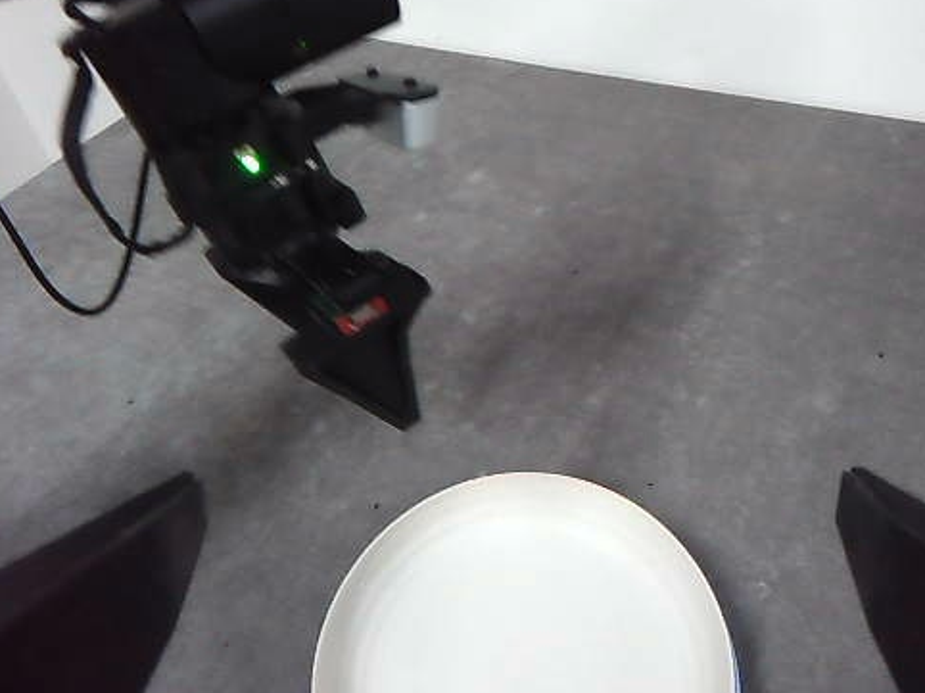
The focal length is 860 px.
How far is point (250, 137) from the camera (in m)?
0.34
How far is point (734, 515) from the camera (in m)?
0.50
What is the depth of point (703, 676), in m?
0.42
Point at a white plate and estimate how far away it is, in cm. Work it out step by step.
Location: (524, 624)
Opposite edges: (327, 613), (722, 613)
Apparent span = 722 - 327 = 395 px
Actual span: about 20.4 cm
Distance = focal length * actual span / apparent span = 860 * 20.4 / 395 = 44.4 cm
